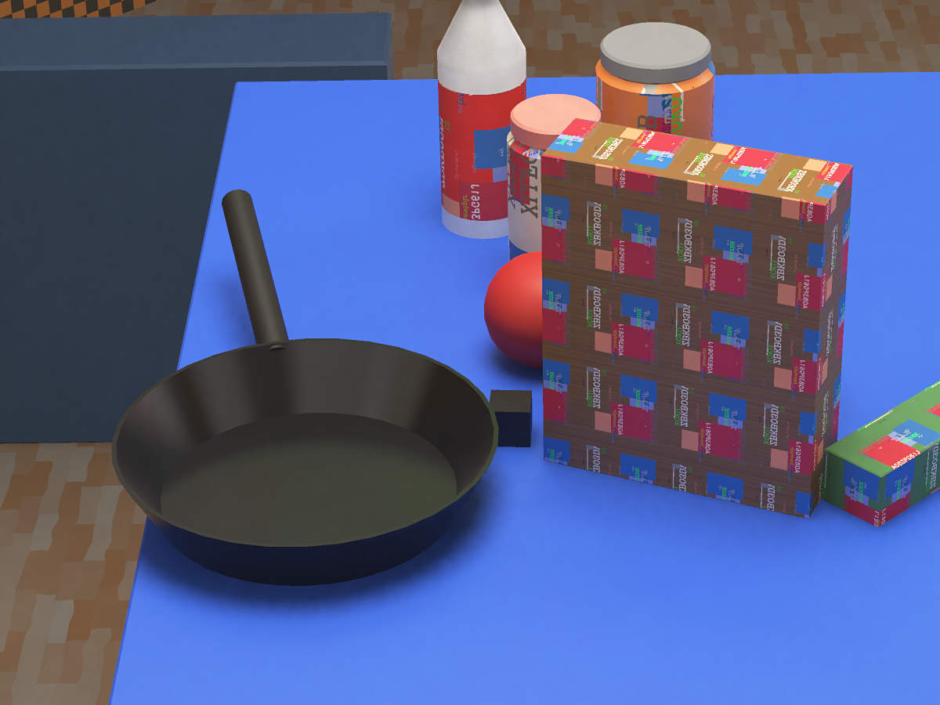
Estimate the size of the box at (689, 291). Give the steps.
Real size ≈ 22.5 cm
Endpoints: (678, 489), (698, 139)
Size in the image = √((698 − 678)² + (489 − 139)²) = 351 px
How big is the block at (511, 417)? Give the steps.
Real size ≈ 3.7 cm
Endpoints: (511, 390), (511, 446)
Size in the image = 446 − 390 = 56 px
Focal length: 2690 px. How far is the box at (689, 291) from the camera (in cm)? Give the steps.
Distance from the camera = focal length × real size ÷ size in the image = 2690 × 22.5 ÷ 351 = 172.4 cm
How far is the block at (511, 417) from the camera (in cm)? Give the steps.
Distance from the camera = focal length × real size ÷ size in the image = 2690 × 3.7 ÷ 56 = 177.7 cm
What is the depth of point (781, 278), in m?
1.579
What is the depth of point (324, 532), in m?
1.648
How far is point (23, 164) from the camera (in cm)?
312.7
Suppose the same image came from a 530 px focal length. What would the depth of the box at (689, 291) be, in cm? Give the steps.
Distance from the camera = focal length × real size ÷ size in the image = 530 × 22.5 ÷ 351 = 34.0 cm
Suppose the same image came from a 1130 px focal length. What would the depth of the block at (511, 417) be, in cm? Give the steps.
Distance from the camera = focal length × real size ÷ size in the image = 1130 × 3.7 ÷ 56 = 74.7 cm
